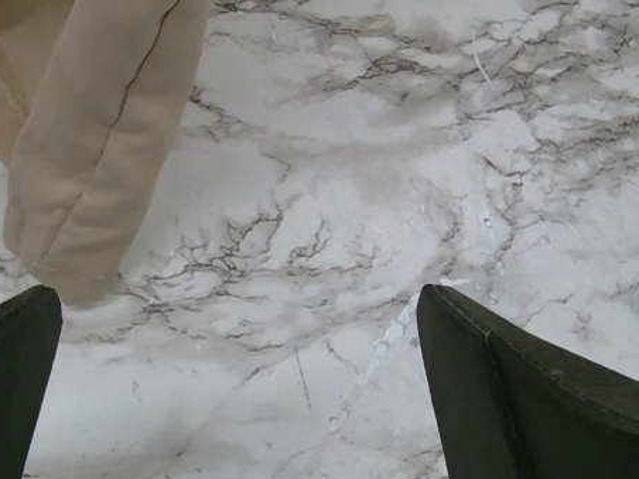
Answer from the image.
Taking the spot at pixel (253, 208) as the reference, the spot at pixel (573, 113) is farther away by 68 millimeters.
The spot at pixel (440, 82) appears at a camera distance of 370 millimeters.
The photo places the spot at pixel (157, 266) at a depth of 305 millimeters.
In this image, the depth of the spot at pixel (231, 77) is roughly 333 millimeters.
The depth of the spot at pixel (561, 279) is 369 millimeters.
